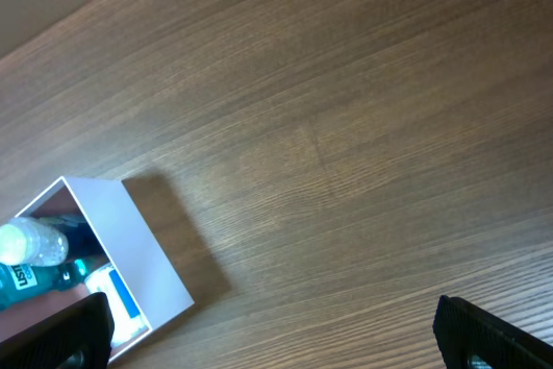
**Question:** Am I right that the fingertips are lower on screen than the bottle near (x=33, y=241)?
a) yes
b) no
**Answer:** a

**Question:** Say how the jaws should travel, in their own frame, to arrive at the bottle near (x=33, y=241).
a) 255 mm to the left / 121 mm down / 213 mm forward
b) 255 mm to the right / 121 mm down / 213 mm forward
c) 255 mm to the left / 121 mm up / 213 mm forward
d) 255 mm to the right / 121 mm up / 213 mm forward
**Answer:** a

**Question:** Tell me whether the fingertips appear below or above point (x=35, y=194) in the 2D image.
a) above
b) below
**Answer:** b

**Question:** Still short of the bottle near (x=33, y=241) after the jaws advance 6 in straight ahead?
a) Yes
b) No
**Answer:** a

